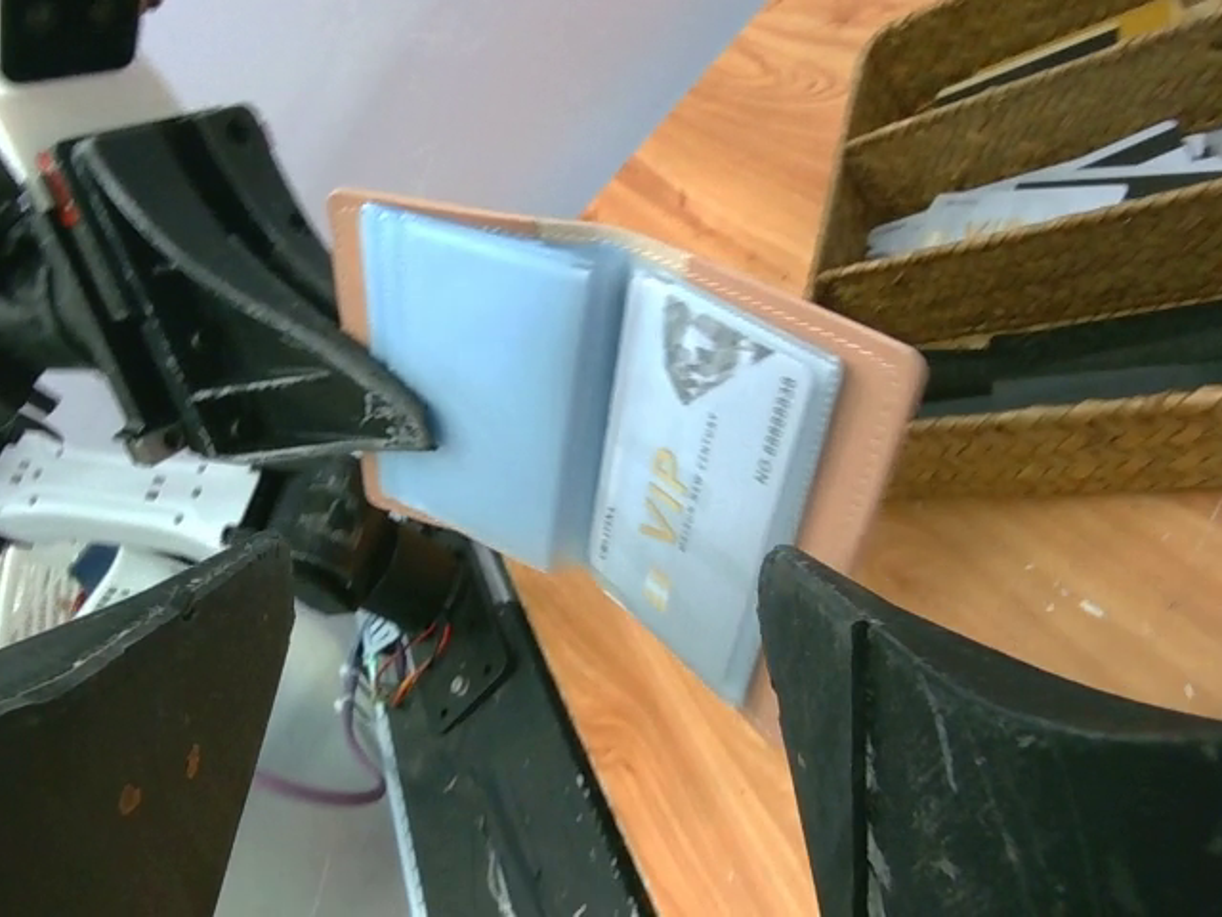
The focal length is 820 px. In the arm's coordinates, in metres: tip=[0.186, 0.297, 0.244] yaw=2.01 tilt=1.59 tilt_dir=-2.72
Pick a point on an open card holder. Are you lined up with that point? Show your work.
Open card holder: at (491, 373)
Spot straight below the gripper: (743, 689)
Offset right in the picture: about -0.021 m
Offset up in the picture: about 0.070 m
Picture right, in the arm's axes = (cos(yaw), sin(yaw)) = (cos(2.01), sin(2.01)) = (-0.425, 0.905)
Picture up, in the arm's axes = (-sin(yaw), cos(yaw)) = (-0.905, -0.425)
Move = offset right * picture right + offset up * picture up = -0.021 * (-0.425, 0.905) + 0.070 * (-0.905, -0.425) = (-0.054, -0.049) m
Target = tip + move = (0.186, 0.297) + (-0.054, -0.049) = (0.132, 0.248) m
Length of the move = sqrt((-0.054)^2 + (-0.049)^2) = 0.073 m
Lined up (within 0.02 m)? 0.073 >= 0.02, so no
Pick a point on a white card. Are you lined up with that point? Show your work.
White card: at (705, 449)
Spot straight below the gripper: (743, 689)
Offset right in the picture: about 0.022 m (as if seen from straight overhead; perspective puts the point's pixel left of the landing spot)
Offset up in the picture: about 0.035 m
Picture right, in the arm's axes = (cos(yaw), sin(yaw)) = (cos(2.01), sin(2.01)) = (-0.425, 0.905)
Picture up, in the arm's axes = (-sin(yaw), cos(yaw)) = (-0.905, -0.425)
Move = offset right * picture right + offset up * picture up = 0.022 * (-0.425, 0.905) + 0.035 * (-0.905, -0.425) = (-0.041, 0.005) m
Target = tip + move = (0.186, 0.297) + (-0.041, 0.005) = (0.145, 0.302) m
Length of the move = sqrt((-0.041)^2 + 0.005^2) = 0.041 m
Lined up (within 0.02 m)? 0.041 >= 0.02, so no
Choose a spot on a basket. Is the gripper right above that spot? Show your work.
Basket: at (1093, 444)
Spot straight below the gripper: (743, 689)
Offset right in the picture: about 0.087 m
Offset up in the picture: about 0.101 m
Picture right, in the arm's axes = (cos(yaw), sin(yaw)) = (cos(2.01), sin(2.01)) = (-0.425, 0.905)
Picture up, in the arm's axes = (-sin(yaw), cos(yaw)) = (-0.905, -0.425)
Move = offset right * picture right + offset up * picture up = 0.087 * (-0.425, 0.905) + 0.101 * (-0.905, -0.425) = (-0.128, 0.036) m
Target = tip + move = (0.186, 0.297) + (-0.128, 0.036) = (0.058, 0.333) m
Length of the move = sqrt((-0.128)^2 + 0.036^2) = 0.133 m
Lined up (within 0.02 m)? 0.133 >= 0.02, so no
